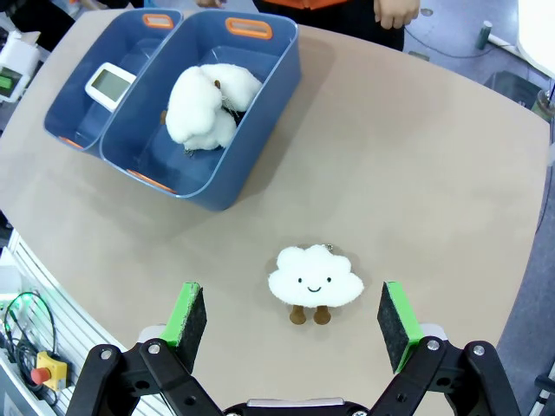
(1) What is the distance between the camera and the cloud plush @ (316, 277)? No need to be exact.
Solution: 332 millimetres
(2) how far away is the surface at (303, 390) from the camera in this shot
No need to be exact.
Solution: 344 millimetres
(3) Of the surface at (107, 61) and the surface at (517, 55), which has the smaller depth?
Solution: the surface at (107, 61)
